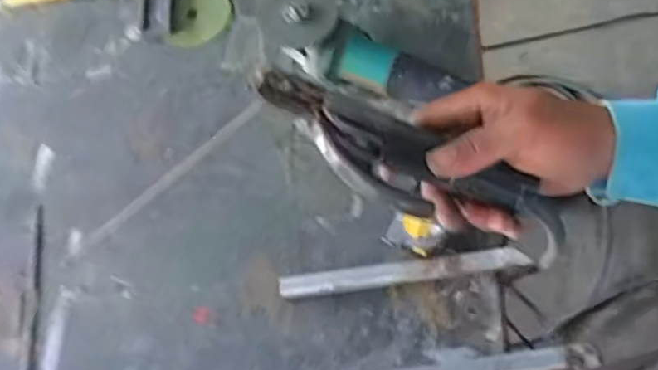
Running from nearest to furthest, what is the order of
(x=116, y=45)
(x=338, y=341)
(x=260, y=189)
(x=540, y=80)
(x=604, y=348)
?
(x=338, y=341) < (x=260, y=189) < (x=116, y=45) < (x=604, y=348) < (x=540, y=80)

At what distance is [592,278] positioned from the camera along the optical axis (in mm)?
1324

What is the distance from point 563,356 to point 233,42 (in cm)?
56.3

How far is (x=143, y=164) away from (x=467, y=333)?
43.9 cm

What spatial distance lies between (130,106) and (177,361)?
32.8cm

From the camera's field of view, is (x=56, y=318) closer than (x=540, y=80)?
Yes

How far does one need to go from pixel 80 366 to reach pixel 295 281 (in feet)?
0.809

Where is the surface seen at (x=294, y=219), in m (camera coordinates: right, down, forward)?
(-0.038, 0.040, 0.769)

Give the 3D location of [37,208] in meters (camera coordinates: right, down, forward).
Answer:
(-0.349, 0.027, 0.837)

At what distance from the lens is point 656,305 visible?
1.304 meters

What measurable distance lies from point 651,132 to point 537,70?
1.281 meters

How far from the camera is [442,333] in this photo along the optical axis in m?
0.696

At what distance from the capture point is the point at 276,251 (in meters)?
0.755

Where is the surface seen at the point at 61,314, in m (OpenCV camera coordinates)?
(-0.295, 0.144, 0.773)

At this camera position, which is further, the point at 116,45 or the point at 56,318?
the point at 116,45

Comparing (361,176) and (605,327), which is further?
(605,327)

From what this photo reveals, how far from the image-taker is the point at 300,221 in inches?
30.11

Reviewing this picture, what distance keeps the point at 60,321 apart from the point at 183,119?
268 millimetres

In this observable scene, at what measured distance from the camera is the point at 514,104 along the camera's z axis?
386 mm

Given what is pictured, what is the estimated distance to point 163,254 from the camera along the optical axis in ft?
2.570

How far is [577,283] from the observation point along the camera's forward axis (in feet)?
4.358

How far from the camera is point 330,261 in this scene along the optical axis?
72.9cm

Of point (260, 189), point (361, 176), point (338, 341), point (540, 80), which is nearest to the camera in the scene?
point (361, 176)
